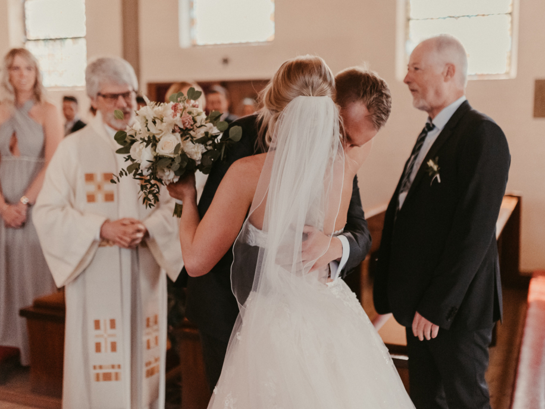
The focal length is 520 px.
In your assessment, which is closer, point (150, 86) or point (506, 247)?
point (506, 247)

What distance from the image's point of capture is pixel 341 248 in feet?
5.68

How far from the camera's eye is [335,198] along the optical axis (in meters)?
1.65

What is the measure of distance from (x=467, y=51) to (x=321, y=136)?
6.15 meters

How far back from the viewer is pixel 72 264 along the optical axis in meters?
2.51

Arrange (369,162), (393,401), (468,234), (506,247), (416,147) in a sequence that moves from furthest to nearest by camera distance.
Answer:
1. (369,162)
2. (506,247)
3. (416,147)
4. (468,234)
5. (393,401)

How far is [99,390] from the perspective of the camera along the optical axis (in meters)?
2.56

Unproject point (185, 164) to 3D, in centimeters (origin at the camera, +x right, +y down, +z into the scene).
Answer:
(-29, -13, 171)

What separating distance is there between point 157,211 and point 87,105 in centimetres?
642

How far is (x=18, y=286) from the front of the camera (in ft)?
11.5

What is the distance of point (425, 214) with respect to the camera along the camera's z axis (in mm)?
2102

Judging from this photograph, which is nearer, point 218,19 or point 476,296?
point 476,296

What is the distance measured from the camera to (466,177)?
6.45 feet

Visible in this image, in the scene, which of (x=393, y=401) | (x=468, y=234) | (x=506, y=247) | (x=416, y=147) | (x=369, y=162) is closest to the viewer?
(x=393, y=401)

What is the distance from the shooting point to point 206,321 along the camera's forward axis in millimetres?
1844

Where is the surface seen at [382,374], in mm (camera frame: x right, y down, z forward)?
(340, 524, 1585)

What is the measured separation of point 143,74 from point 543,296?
20.9 feet

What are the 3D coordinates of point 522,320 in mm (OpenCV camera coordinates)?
(2239, 1041, 4604)

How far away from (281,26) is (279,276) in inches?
254

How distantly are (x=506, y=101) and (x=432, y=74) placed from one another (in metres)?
5.03

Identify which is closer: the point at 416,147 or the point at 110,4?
the point at 416,147

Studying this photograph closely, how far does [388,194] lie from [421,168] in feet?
16.8

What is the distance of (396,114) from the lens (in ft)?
23.0
